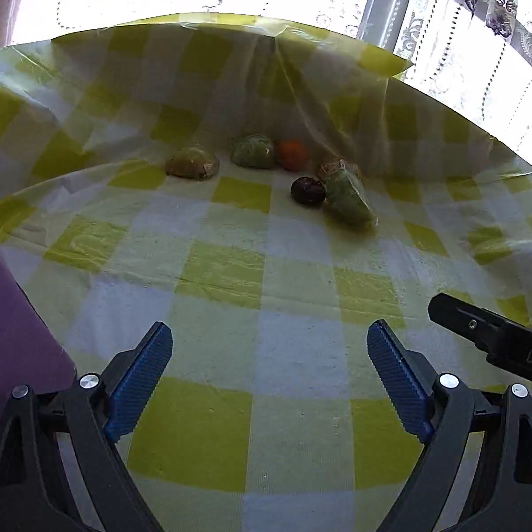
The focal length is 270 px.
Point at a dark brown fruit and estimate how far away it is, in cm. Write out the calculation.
Location: (307, 191)
Opposite edges: (292, 185), (325, 198)
Apparent span = sqrt((325 - 292)^2 + (198 - 185)^2) = 35 px
Real span ≈ 3.8 cm
Depth = focal length * real span / apparent span = 270 * 3.8 / 35 = 29.3 cm
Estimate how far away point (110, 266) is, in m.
0.171
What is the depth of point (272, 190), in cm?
29.6
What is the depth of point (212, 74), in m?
0.295
